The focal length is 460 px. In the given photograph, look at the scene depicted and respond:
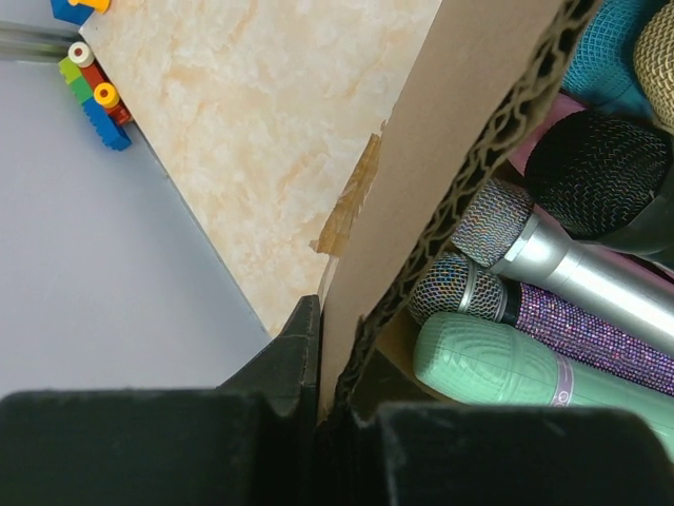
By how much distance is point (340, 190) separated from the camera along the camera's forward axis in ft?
1.372

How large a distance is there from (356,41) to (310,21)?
0.162 feet

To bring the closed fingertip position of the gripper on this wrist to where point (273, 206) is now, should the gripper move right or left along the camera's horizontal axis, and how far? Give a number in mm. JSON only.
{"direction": "left", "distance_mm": 61}

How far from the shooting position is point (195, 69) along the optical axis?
470 millimetres

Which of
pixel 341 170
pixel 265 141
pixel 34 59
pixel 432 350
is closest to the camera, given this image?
pixel 432 350

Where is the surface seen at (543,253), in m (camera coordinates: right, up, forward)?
(0.099, 0.000, 0.220)

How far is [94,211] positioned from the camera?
51.0 centimetres

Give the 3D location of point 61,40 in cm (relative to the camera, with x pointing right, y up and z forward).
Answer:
(-35.0, 27.0, 56.3)

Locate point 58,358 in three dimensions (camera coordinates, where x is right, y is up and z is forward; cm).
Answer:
(-25.4, -9.7, 40.5)

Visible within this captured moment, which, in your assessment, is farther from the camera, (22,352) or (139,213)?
(139,213)

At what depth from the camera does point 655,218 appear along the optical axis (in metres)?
0.164

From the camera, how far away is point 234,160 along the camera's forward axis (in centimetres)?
47.4

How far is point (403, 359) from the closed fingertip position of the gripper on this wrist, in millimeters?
85

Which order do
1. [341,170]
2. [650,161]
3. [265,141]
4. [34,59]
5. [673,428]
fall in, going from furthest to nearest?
[34,59] > [265,141] > [341,170] > [673,428] > [650,161]

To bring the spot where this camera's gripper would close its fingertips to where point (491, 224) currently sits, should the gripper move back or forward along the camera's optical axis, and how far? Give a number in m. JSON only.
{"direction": "forward", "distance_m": 0.062}

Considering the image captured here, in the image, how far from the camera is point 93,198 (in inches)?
20.36

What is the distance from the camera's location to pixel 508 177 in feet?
0.669

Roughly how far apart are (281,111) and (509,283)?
281 millimetres

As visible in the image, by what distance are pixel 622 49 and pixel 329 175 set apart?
280 millimetres

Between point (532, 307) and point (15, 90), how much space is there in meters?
0.593

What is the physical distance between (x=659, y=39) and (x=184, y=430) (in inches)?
7.28

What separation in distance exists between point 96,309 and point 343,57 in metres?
0.342

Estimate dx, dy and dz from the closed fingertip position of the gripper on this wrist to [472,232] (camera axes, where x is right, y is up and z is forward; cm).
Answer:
(6.7, 2.9, 6.5)

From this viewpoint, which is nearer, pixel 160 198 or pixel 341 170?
pixel 341 170

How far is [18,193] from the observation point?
18.02 inches

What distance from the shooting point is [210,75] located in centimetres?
46.2

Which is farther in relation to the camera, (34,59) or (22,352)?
(34,59)
